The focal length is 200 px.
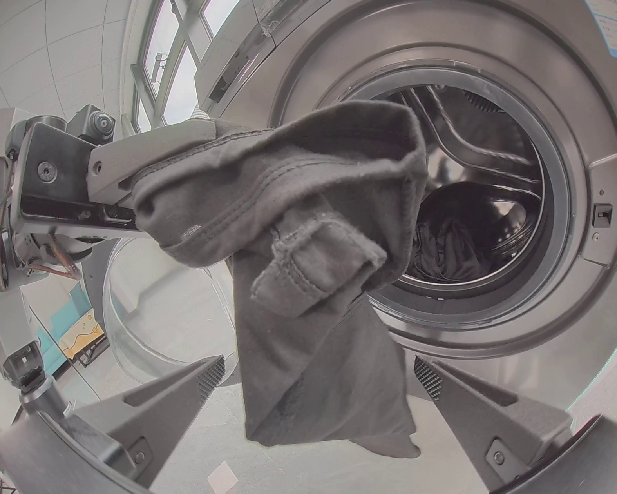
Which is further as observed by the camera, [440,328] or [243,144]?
[440,328]

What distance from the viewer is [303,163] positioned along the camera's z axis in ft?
0.216

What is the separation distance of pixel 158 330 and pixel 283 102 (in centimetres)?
42.7

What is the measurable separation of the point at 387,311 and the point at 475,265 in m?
0.175

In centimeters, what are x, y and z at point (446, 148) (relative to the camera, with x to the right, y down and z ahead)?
(28.0, -20.6, 34.4)

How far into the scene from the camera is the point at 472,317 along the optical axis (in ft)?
0.696

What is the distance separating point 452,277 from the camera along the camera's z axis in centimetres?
29.7

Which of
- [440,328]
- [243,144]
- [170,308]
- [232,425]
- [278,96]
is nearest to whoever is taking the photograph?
[243,144]

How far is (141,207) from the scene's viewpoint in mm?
72

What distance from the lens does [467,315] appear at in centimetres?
21.8

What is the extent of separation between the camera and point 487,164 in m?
0.310

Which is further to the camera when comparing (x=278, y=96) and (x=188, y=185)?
(x=278, y=96)

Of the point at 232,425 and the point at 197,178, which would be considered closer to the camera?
the point at 197,178

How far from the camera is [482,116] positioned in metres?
0.276

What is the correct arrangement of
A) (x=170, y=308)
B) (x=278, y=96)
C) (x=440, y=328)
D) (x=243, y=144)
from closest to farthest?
(x=243, y=144), (x=278, y=96), (x=440, y=328), (x=170, y=308)

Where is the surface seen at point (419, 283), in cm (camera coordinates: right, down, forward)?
(19.4, 6.2, 32.3)

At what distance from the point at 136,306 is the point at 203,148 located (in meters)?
0.368

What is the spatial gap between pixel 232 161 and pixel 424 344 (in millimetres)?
360

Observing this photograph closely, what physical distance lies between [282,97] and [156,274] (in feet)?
1.038

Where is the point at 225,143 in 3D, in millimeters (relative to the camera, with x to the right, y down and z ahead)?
(-34, -42, 74)

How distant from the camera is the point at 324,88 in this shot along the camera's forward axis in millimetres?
189

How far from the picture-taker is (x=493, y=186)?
0.323 meters

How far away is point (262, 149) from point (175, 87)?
2.404m
